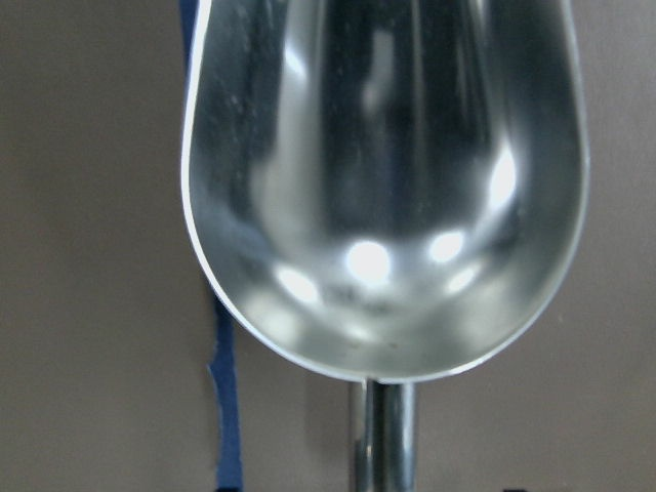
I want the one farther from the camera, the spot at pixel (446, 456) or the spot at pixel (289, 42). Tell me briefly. Farther: the spot at pixel (446, 456)
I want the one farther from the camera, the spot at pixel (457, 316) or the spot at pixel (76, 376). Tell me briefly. Farther: the spot at pixel (76, 376)
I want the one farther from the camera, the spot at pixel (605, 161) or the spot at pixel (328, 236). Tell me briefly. Farther: the spot at pixel (605, 161)
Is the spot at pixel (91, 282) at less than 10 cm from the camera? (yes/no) No.
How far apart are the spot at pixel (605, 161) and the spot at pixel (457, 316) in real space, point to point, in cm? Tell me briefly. Roughly 8.1 cm.
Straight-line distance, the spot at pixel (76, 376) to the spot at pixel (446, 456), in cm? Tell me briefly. Around 14.1 cm.
